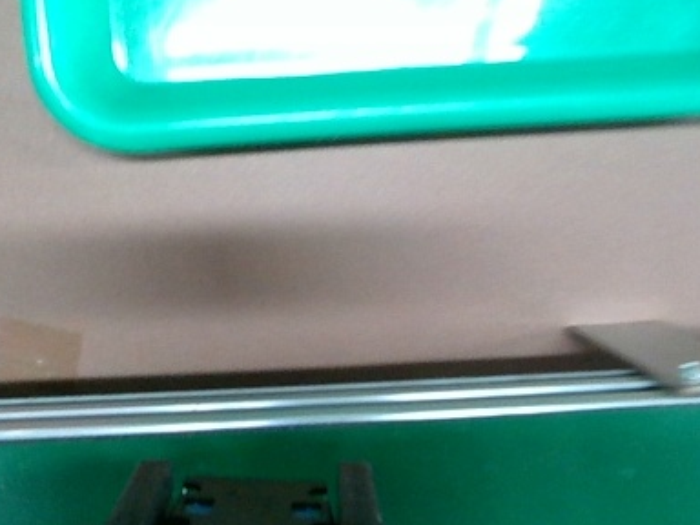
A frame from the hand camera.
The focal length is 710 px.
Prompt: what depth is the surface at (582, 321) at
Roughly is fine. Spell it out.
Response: Ten inches

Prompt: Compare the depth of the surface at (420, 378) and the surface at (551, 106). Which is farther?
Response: The surface at (420, 378)

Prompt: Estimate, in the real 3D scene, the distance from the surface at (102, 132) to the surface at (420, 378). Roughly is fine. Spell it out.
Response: Five inches

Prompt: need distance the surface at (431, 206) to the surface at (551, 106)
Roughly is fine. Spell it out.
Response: Two inches

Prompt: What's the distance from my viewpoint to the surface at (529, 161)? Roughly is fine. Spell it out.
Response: Ten inches

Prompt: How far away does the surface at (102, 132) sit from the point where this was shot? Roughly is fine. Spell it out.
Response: Eight inches

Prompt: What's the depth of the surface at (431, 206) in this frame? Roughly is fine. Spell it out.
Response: Ten inches

